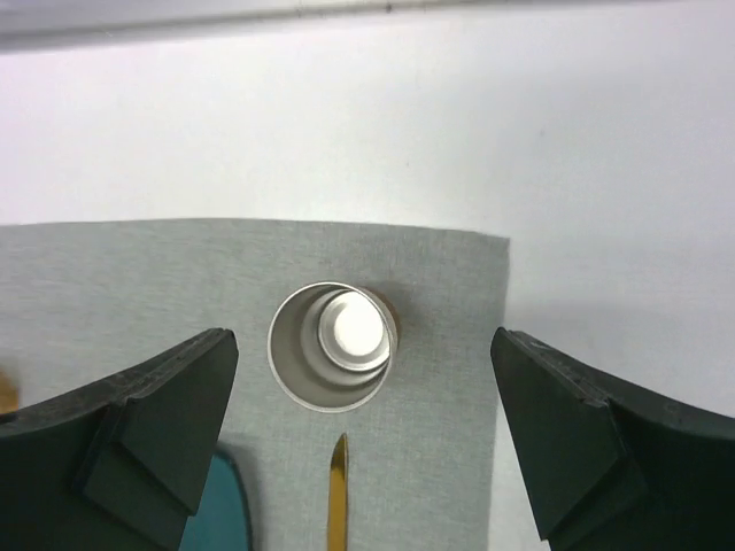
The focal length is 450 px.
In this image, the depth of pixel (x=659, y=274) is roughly 12.0in.
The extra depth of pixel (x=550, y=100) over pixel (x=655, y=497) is 9.8in.
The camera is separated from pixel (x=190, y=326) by 14.5in.
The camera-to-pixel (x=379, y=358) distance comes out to 13.3in.
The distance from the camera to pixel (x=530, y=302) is 12.6in.
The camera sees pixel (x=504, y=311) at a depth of 12.7in.
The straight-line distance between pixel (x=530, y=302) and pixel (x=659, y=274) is 3.4in.
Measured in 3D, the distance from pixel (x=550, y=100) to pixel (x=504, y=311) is 6.0in.
